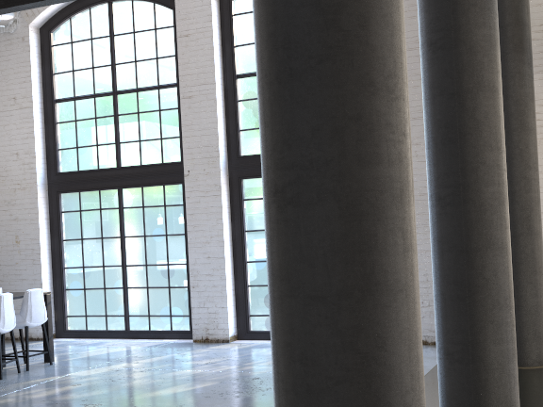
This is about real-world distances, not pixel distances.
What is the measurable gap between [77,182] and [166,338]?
106 inches

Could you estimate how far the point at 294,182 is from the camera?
278 cm

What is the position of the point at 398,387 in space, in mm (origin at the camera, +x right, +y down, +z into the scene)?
(414, 604, 2758)

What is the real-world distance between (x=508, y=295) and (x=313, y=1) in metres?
3.49

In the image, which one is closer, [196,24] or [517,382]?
[517,382]

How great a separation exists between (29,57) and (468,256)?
344 inches

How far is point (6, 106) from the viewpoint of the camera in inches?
493

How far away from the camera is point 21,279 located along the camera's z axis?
12432mm

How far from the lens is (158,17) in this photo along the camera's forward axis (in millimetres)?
11944

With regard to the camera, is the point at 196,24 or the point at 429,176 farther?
the point at 196,24

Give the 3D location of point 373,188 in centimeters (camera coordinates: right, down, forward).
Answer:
(33, -5, 275)

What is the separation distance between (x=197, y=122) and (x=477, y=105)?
20.4 feet

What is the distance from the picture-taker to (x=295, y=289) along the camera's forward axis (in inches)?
110

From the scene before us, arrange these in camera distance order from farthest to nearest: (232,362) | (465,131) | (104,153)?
(104,153), (232,362), (465,131)

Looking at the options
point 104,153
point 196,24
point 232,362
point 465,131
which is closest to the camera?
point 465,131

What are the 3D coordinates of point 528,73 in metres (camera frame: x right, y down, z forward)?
(2.56, -1.30, 8.58)

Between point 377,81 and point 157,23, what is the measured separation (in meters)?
9.63

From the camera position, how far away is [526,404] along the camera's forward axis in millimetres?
6831

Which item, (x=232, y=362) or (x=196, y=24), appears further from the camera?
(x=196, y=24)

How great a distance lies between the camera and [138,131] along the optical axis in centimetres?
1206

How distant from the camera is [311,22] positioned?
9.04ft

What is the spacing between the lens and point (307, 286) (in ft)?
9.04

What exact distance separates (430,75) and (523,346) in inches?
150
